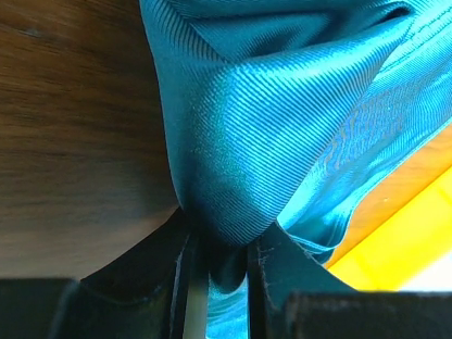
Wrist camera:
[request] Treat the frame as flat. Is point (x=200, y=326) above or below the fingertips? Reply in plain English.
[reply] Point (x=200, y=326) appears below the fingertips in the frame.
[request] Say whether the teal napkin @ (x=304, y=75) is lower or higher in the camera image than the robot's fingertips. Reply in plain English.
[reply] In the camera image, the teal napkin @ (x=304, y=75) appears higher than the robot's fingertips.
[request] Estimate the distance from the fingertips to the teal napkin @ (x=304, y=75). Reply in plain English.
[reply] Distance from the fingertips to the teal napkin @ (x=304, y=75): 75 mm.
